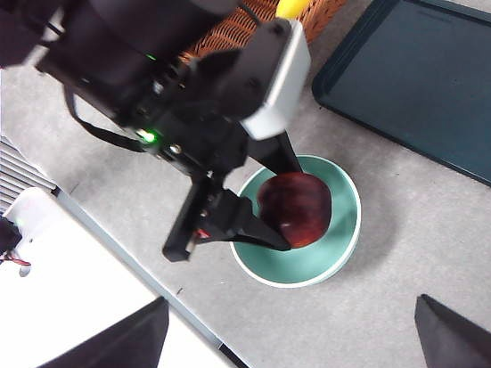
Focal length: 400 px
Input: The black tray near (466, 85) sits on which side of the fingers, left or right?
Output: right
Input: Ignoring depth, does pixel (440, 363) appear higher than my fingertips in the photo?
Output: no
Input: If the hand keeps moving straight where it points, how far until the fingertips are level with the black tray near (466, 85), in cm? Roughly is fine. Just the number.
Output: 30
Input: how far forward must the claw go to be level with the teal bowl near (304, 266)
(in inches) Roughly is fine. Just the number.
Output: 8
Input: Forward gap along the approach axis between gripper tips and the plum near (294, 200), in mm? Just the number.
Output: 167
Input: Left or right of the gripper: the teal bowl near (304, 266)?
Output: right
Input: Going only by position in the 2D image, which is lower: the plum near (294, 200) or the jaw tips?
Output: the jaw tips
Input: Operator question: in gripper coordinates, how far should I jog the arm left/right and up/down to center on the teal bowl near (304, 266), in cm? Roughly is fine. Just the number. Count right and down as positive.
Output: 1, 10
